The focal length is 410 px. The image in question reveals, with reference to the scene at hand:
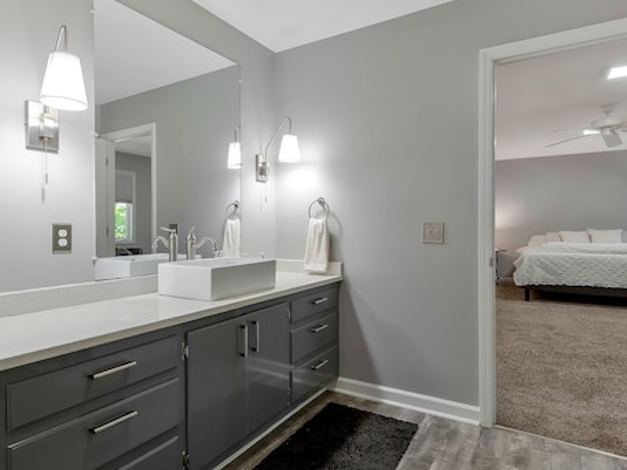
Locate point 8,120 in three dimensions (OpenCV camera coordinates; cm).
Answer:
(-117, -44, 152)

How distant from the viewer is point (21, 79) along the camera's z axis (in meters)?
1.55

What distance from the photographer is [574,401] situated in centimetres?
267

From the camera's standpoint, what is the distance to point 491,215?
229 cm

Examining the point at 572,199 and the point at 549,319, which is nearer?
the point at 549,319

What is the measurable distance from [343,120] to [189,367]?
187 cm

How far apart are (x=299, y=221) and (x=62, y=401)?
1970 millimetres

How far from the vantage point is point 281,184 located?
3013mm

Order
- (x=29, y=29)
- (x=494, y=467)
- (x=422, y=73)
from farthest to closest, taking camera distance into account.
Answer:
(x=422, y=73) > (x=494, y=467) > (x=29, y=29)

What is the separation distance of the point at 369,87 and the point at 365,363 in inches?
71.5

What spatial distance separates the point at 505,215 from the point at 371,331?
22.1ft

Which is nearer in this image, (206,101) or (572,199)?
(206,101)

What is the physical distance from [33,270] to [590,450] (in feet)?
9.01

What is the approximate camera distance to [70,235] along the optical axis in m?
1.71

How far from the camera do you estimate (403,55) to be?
2543 mm

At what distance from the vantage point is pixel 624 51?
333cm

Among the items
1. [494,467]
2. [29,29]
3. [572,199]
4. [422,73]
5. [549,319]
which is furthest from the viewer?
[572,199]

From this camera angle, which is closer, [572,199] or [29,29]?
[29,29]

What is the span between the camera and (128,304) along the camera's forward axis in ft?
5.72

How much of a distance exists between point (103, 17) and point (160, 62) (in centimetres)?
37

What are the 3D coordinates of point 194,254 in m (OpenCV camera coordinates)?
(-0.71, 0.12, 2.41)

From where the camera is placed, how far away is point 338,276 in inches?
107

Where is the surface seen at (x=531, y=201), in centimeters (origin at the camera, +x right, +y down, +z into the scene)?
(426, -66, 813)
